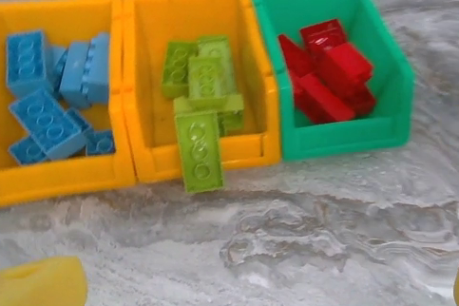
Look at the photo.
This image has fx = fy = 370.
Operator: Sweeping a sheet leftward across the whole view, which ends up covered first: the blue bricks at <47, 98> or the red bricks at <328, 75>?
Robot: the red bricks
Operator: If I drag the blue bricks at <47, 98> straight toward the lime bricks at <205, 80>, which way does it move in the image, right or left?
Robot: right
Operator: If the robot finishes with the lime bricks at <205, 80> and moves on to the red bricks at <328, 75>, is its sideways motion in the image to the left or right?
Robot: right
